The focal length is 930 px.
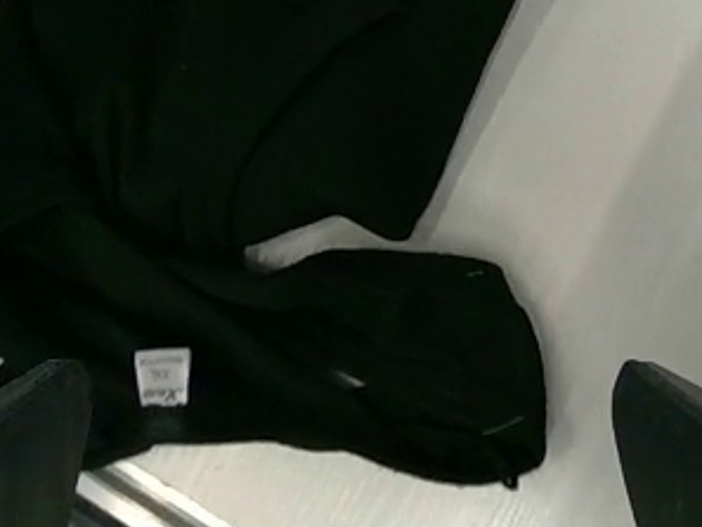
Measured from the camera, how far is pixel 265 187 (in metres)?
0.31

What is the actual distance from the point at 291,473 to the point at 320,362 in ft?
0.15

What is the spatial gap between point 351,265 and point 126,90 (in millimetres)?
100

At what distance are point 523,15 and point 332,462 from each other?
0.17 metres

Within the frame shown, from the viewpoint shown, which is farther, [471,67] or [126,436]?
[126,436]

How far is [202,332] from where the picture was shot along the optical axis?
316 mm

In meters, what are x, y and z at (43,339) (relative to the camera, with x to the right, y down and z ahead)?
(-0.107, 0.026, 0.322)

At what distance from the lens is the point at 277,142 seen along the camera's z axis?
0.30m

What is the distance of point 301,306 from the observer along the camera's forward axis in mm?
318

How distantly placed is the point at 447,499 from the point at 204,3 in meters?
0.19

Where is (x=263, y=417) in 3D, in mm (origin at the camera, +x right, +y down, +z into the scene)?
(-30, 53, 318)

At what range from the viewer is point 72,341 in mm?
326

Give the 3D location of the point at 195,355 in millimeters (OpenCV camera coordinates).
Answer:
(-53, 31, 315)

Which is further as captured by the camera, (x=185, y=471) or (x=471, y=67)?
(x=185, y=471)

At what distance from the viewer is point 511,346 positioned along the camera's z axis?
0.30m

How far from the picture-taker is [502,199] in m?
0.32

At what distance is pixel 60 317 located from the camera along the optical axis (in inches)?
12.95

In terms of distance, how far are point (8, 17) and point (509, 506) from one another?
24.8 cm

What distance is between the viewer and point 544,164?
0.31 meters

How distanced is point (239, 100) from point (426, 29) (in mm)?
64
